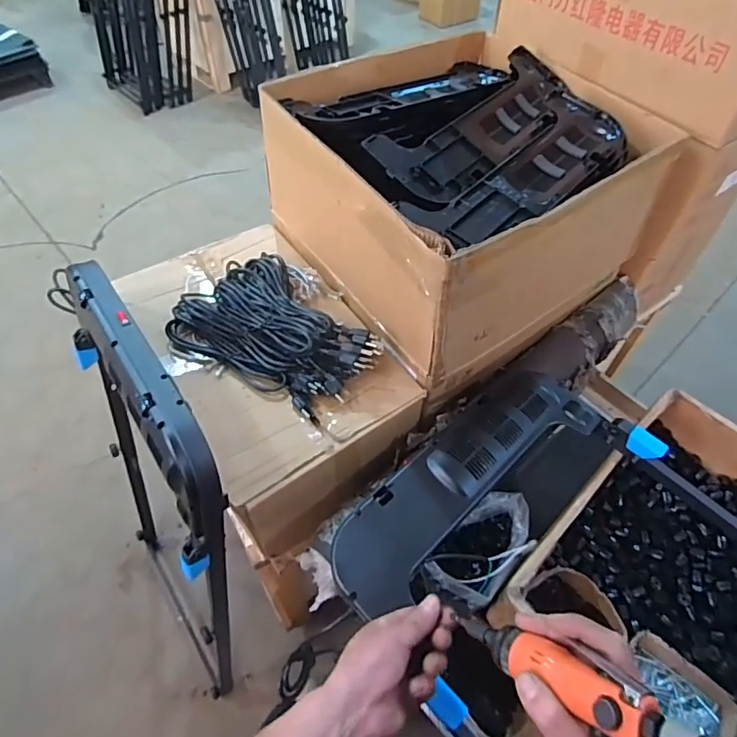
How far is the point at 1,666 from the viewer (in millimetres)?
1441

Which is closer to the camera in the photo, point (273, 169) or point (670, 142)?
point (670, 142)

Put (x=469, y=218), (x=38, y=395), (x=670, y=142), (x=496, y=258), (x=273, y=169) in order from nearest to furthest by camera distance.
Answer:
(x=496, y=258)
(x=469, y=218)
(x=670, y=142)
(x=273, y=169)
(x=38, y=395)

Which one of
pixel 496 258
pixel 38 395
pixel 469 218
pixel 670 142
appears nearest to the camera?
pixel 496 258

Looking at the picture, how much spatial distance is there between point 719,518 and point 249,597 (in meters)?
1.127

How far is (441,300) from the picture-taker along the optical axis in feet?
2.259

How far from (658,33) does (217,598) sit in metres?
1.243

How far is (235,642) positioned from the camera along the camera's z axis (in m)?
1.428

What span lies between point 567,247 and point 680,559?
57.0 cm

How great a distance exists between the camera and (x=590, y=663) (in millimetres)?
405

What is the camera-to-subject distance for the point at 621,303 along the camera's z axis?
3.464 feet

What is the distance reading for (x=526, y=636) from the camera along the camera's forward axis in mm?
456

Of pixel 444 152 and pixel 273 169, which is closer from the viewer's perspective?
pixel 444 152

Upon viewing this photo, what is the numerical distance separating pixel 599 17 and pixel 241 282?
80.9 centimetres

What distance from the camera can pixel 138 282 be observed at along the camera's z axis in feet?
3.134

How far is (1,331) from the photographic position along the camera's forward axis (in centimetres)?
206.9

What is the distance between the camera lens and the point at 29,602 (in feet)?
4.907

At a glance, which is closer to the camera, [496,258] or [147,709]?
[496,258]

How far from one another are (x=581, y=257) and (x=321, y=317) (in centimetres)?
46.5

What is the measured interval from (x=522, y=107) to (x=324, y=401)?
66.3 centimetres

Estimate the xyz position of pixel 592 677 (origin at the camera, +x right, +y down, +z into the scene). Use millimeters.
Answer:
(170, 232, 398)

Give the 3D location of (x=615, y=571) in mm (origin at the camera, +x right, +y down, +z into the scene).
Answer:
(421, 342, 878)

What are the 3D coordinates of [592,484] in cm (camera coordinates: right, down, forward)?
(36.9, 18.8, 84.1)
